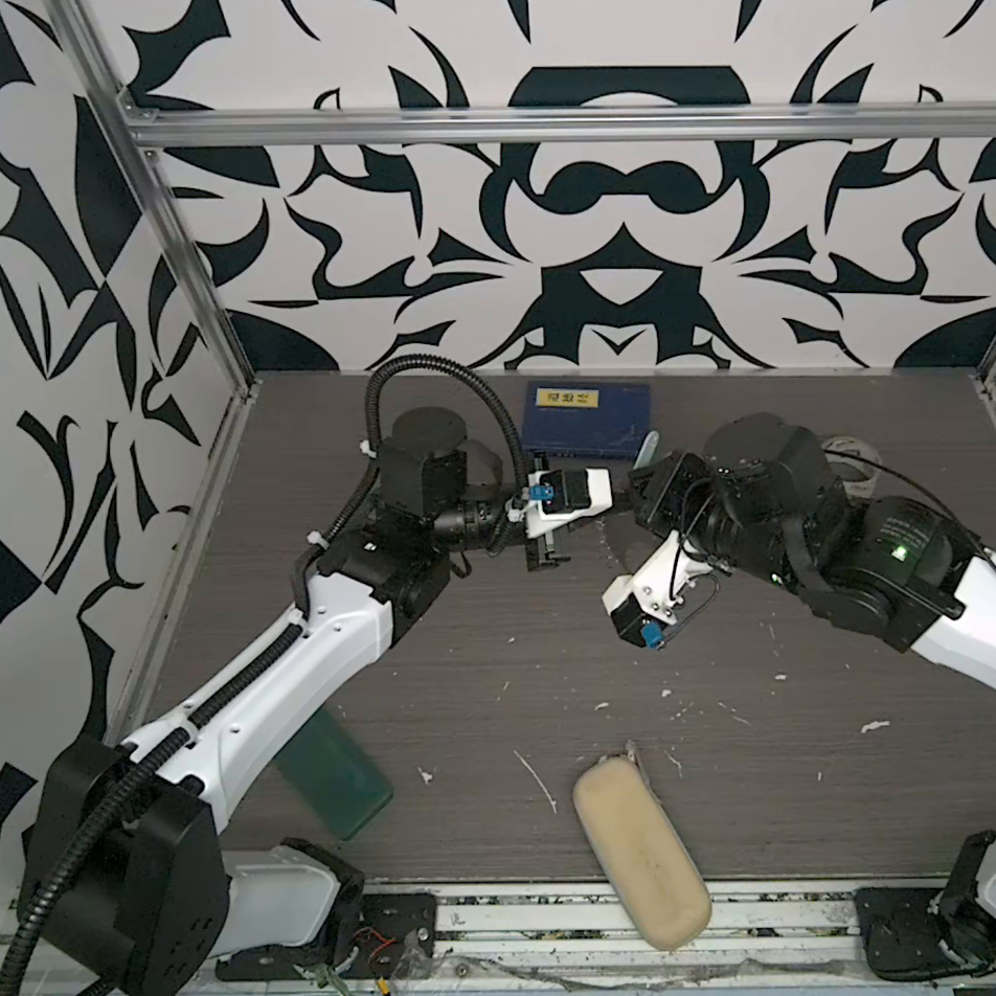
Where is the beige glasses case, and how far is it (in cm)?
(641, 852), 76.6 cm
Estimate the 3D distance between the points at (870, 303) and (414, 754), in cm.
88.2
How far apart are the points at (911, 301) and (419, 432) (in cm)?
86.4
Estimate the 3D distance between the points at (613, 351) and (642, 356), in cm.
4.8
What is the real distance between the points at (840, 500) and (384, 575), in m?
0.324
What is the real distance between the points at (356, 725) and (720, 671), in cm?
41.9
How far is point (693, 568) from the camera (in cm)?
60.2
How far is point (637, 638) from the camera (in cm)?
60.0
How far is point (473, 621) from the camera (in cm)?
99.8
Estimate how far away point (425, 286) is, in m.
1.146
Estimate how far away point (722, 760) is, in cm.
86.3
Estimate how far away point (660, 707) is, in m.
0.902
